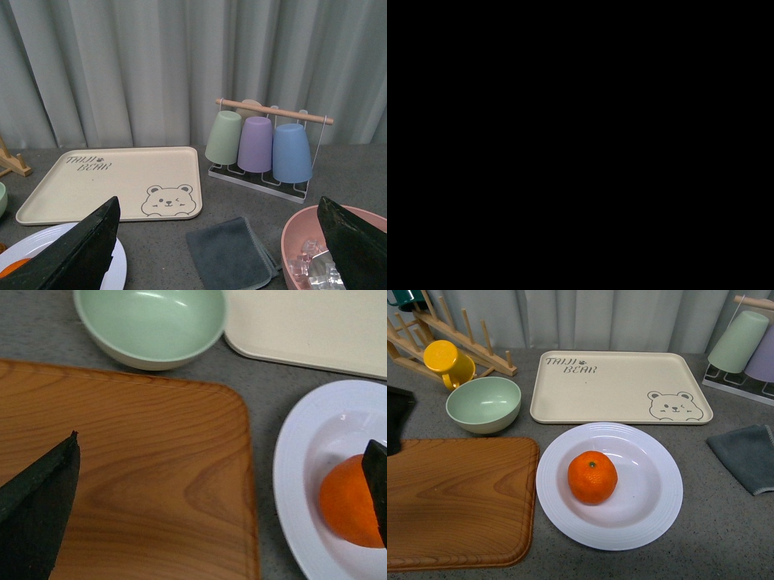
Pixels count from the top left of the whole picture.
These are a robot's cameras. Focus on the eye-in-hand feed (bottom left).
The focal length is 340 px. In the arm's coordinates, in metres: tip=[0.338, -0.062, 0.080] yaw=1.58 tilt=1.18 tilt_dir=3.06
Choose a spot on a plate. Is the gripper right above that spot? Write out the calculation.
Plate: pixel (302, 451)
Where the gripper would land: (142, 560)
Error right in the image ≈ 0.128 m
Error up in the image ≈ 0.087 m
Image right, in the arm's axes = (cos(yaw), sin(yaw)) = (cos(1.58), sin(1.58)) = (-0.009, 1.000)
Image up, in the arm's axes = (-sin(yaw), cos(yaw)) = (-1.000, -0.009)
Move = error right × image right + error up × image up = 0.128 × (-0.009, 1.000) + 0.087 × (-1.000, -0.009) = (-0.088, 0.127) m
Target = tip + move = (0.338, -0.062) + (-0.088, 0.127) = (0.250, 0.065) m
Length of the move = √((-0.088)² + 0.127²) = 0.155 m
Lined up (within 0.02 m)? 0.155 ≥ 0.02, so no
